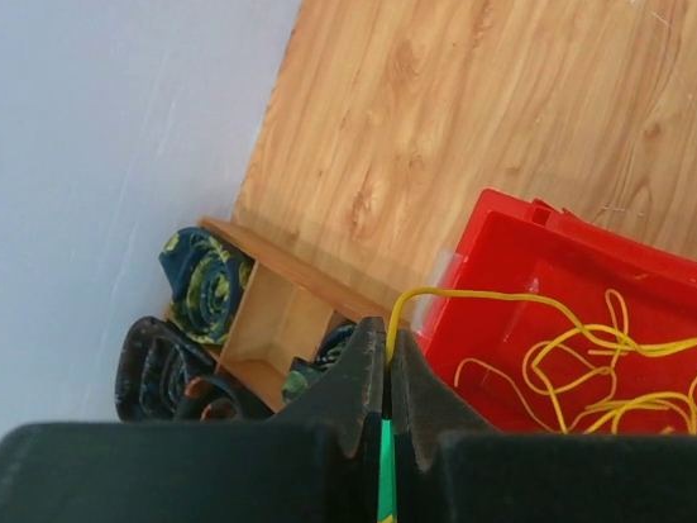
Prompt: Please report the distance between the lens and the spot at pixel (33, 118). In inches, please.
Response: approximately 15.3 in

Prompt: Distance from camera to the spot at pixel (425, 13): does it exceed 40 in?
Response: no

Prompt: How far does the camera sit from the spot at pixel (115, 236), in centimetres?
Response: approximately 45.2 cm

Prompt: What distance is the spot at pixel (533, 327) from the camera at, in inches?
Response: approximately 12.4 in

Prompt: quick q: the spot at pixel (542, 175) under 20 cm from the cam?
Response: no

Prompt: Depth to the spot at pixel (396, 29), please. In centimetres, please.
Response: approximately 42.2 cm

